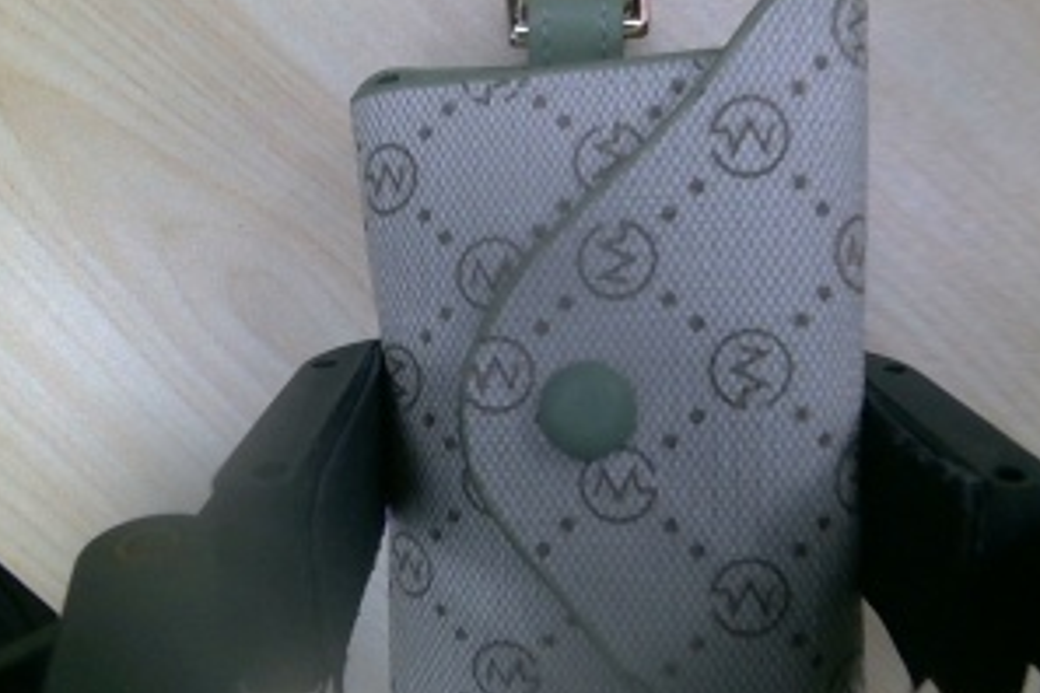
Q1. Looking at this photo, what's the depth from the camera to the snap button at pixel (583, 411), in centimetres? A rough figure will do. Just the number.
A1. 8

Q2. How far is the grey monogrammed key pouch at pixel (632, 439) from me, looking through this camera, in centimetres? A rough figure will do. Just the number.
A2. 8

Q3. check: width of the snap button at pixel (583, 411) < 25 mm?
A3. yes

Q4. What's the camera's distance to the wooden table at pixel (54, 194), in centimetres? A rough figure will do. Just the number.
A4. 13

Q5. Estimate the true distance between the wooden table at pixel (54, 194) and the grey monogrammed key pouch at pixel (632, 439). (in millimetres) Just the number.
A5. 110

